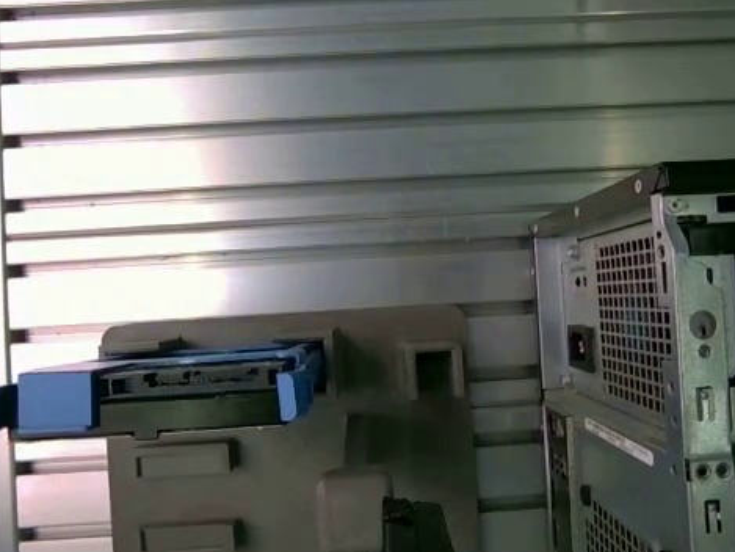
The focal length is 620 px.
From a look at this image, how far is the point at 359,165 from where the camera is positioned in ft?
1.258

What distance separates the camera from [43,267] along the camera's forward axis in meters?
0.382

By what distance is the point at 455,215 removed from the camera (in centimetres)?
38.3

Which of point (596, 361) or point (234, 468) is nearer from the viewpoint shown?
point (596, 361)

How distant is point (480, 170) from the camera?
384 millimetres

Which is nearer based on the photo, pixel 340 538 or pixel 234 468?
pixel 340 538

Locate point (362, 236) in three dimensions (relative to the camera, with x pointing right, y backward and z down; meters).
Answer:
(-0.003, -0.382, -0.025)

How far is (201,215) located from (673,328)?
27.4 centimetres

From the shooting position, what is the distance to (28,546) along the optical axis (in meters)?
0.372

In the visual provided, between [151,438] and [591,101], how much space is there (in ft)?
1.054

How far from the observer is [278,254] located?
0.381 m

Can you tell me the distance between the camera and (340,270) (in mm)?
380

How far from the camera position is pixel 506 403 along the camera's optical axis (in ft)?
1.244

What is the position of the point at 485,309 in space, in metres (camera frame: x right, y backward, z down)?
(0.072, -0.381, 0.021)

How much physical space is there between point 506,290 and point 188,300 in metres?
0.195

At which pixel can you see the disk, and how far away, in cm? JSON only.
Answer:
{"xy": [196, 386], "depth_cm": 22.3}

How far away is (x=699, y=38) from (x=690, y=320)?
0.267 metres

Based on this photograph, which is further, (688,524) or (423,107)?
(423,107)
